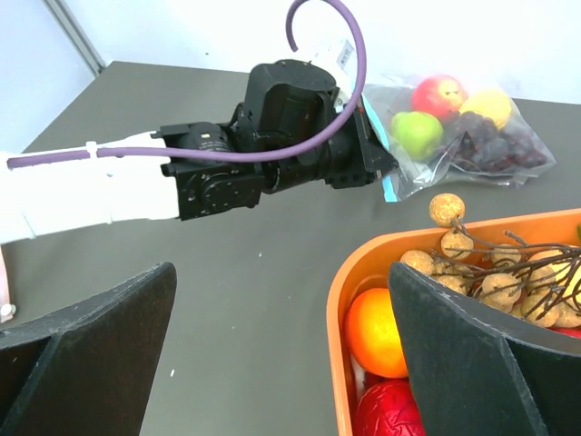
To grab the green fruit seen at (418, 131), should the operator jog the gripper to the left or right, as seen in the camera image?
Answer: Right.
Sorting the image centre and the green fruit seen at (418, 131) by x descending, which comes first, the centre or the object?
Answer: The object.
